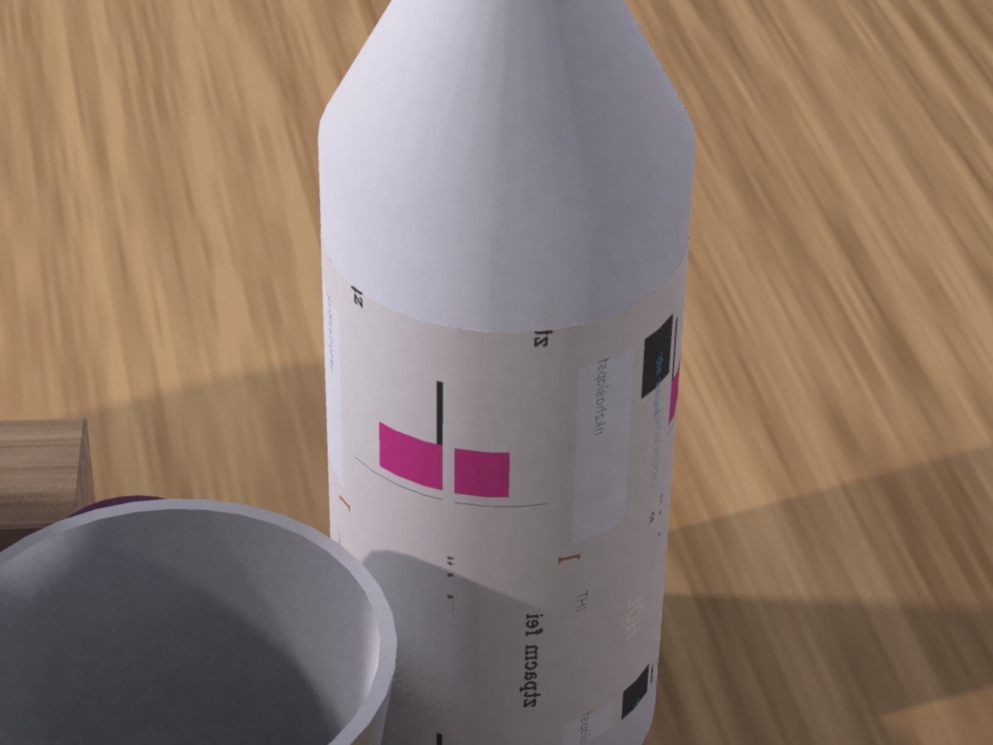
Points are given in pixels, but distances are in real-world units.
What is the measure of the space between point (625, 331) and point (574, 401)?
0.016 meters

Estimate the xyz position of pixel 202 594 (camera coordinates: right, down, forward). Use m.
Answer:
(-0.056, 0.042, 0.485)

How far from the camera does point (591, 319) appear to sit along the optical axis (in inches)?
18.05

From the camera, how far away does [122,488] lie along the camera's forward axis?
61.2cm

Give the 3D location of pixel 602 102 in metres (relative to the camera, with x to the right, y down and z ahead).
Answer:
(0.019, -0.047, 0.445)

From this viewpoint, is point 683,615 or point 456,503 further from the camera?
point 683,615

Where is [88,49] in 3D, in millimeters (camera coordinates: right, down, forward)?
(-125, -99, 780)

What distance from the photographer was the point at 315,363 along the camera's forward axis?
65.3cm

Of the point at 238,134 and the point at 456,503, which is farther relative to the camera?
the point at 238,134

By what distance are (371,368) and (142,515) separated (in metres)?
0.051

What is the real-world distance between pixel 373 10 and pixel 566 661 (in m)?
0.345

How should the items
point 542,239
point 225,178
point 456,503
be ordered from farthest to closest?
point 225,178 > point 456,503 > point 542,239

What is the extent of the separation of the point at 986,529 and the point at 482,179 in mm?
213

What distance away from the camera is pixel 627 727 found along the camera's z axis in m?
0.534

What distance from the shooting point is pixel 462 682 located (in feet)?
1.668

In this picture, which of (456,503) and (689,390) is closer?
(456,503)

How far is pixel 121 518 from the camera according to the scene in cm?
47.4

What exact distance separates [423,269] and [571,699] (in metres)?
0.109

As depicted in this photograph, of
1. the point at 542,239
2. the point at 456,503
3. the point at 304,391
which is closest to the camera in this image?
the point at 542,239

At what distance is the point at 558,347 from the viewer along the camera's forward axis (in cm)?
45.9

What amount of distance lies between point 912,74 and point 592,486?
1.088 feet

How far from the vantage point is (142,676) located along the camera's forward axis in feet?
1.614

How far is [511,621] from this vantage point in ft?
1.633
